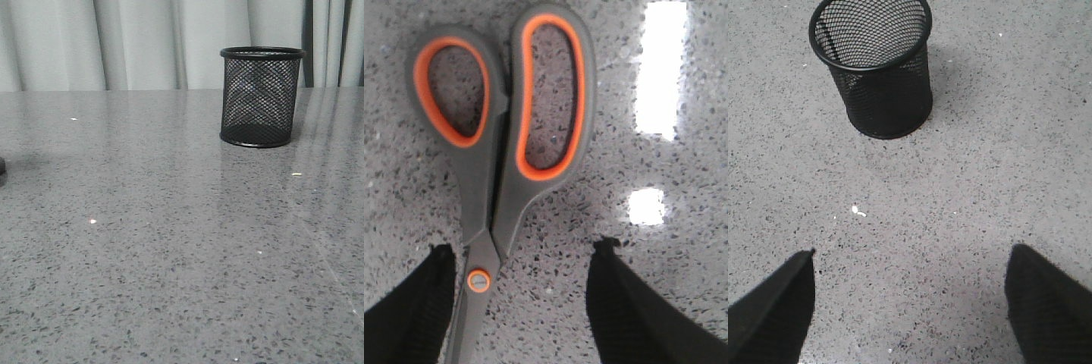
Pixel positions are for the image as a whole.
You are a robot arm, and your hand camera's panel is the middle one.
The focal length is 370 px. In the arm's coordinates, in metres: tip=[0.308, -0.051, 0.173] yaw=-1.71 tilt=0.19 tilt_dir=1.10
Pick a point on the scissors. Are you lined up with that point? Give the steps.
Scissors: at (499, 152)
Where the gripper would land: (542, 204)
Offset right in the picture ~ -0.019 m
Offset up in the picture ~ 0.025 m
Picture right, in the arm's axes = (cos(yaw), sin(yaw)) = (cos(-1.71), sin(-1.71)) = (-0.139, -0.990)
Picture up, in the arm's axes = (-sin(yaw), cos(yaw)) = (0.990, -0.139)
Move = offset right * picture right + offset up * picture up = -0.019 * (-0.139, -0.990) + 0.025 * (0.990, -0.139) = (0.027, 0.015) m
New position = tip + move = (0.308, -0.051) + (0.027, 0.015) = (0.335, -0.036) m
Distance to move = sqrt(0.027**2 + 0.015**2) = 0.031 m
Lined up (within 0.02 m)? 0.031 >= 0.02, so no
